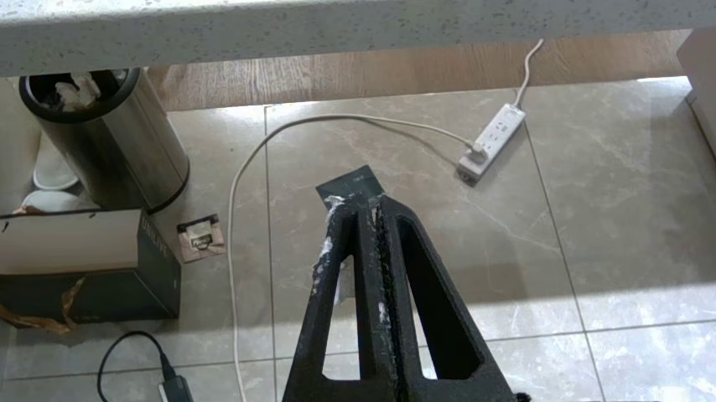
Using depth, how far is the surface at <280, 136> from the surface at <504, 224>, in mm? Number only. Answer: 538
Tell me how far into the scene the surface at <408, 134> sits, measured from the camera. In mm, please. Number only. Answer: 1292
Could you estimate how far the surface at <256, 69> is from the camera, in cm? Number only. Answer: 138.6
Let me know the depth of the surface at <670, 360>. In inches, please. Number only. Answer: 41.4
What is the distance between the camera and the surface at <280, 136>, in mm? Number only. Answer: 1275
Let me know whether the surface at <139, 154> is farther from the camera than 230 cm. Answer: No
